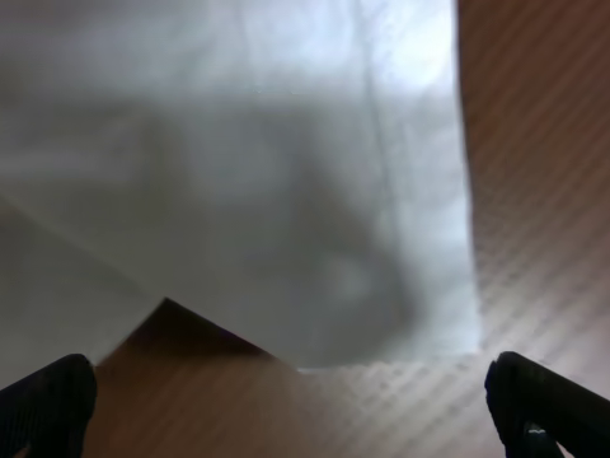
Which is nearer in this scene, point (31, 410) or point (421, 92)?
point (31, 410)

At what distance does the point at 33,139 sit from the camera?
4.50 inches

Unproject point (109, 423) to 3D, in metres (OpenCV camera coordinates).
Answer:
(-0.062, 0.061, 0.127)

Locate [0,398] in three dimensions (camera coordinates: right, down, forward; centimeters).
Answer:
(-5.2, 2.9, 6.8)

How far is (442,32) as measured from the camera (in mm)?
114

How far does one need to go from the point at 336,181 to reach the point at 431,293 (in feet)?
0.14

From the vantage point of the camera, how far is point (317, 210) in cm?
12.0

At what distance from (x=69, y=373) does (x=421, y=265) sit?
3.70 inches

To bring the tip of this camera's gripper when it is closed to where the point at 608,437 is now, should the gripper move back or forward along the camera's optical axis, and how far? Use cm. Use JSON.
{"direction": "back", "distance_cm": 3.2}

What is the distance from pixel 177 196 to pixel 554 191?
0.358 ft

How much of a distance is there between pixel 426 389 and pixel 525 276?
4.6 centimetres

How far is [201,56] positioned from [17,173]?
63 millimetres

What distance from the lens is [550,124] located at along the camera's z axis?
0.387 ft

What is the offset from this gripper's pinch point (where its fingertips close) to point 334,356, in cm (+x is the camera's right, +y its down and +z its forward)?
(1.3, 0.5, 3.1)

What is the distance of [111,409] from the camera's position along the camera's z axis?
126 millimetres

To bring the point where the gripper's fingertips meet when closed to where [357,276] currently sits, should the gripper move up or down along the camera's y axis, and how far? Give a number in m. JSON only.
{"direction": "up", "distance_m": 0.020}

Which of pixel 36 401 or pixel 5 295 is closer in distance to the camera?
pixel 36 401

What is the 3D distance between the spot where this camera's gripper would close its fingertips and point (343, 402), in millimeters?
42

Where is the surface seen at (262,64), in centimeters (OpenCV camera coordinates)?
(-1.2, -4.5, 11.3)

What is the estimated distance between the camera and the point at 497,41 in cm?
11.4

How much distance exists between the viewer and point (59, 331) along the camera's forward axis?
0.402 feet

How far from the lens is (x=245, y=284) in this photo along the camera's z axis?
0.401ft

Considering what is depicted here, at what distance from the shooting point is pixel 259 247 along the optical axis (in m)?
0.12

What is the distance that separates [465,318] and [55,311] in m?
0.12

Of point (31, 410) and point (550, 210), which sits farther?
point (550, 210)
